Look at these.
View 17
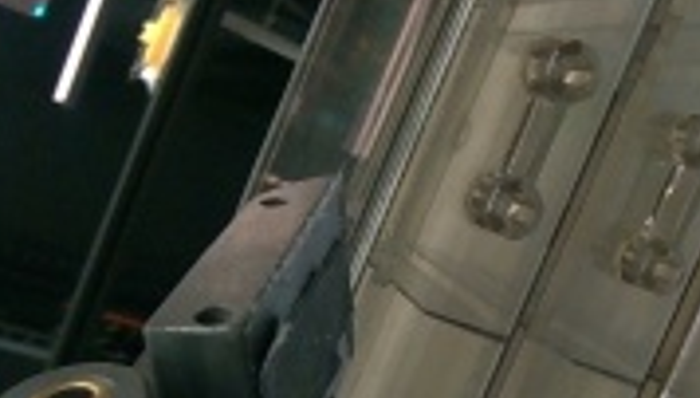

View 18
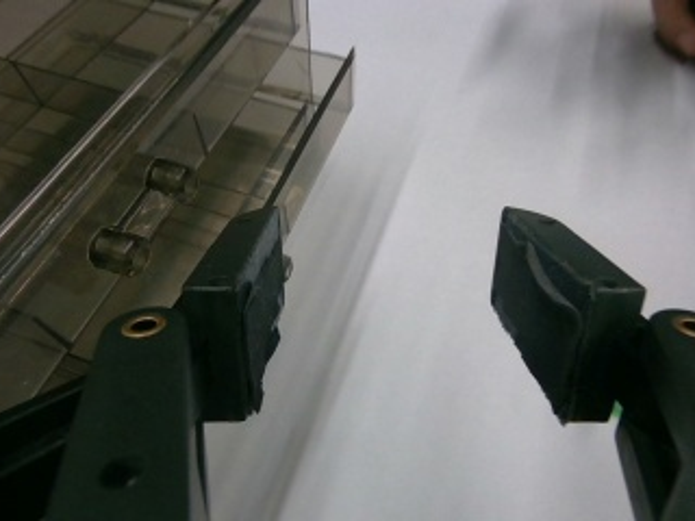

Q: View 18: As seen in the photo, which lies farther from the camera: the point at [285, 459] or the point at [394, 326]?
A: point at [394, 326]
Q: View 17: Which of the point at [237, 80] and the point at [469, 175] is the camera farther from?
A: point at [237, 80]
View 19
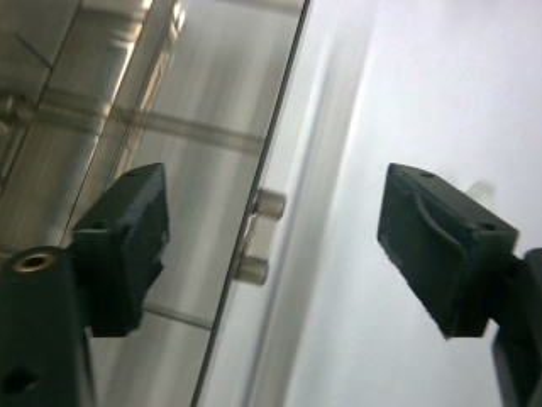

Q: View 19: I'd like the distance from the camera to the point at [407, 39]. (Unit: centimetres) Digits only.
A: 20.0
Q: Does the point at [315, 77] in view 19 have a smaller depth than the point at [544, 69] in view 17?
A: no
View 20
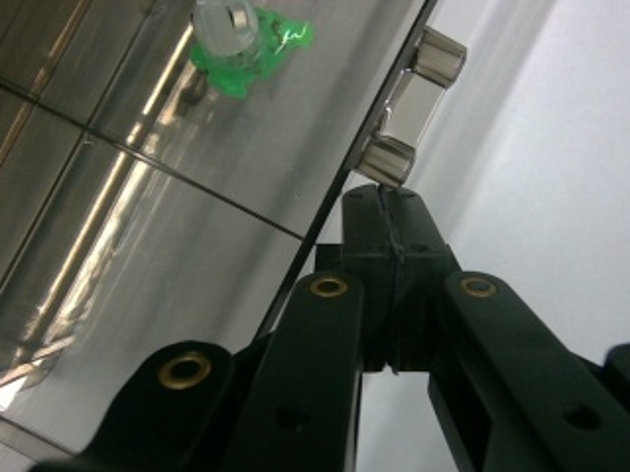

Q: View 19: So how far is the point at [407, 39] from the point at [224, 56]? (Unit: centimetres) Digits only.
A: 9.9
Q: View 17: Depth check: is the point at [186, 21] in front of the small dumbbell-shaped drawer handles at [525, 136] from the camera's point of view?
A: no
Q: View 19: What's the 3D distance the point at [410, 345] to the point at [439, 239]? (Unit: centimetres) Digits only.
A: 10.6
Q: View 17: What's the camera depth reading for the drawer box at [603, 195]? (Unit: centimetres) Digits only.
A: 15.7
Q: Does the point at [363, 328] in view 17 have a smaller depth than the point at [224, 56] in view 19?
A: yes
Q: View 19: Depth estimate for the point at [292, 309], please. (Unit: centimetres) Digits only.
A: 17.1
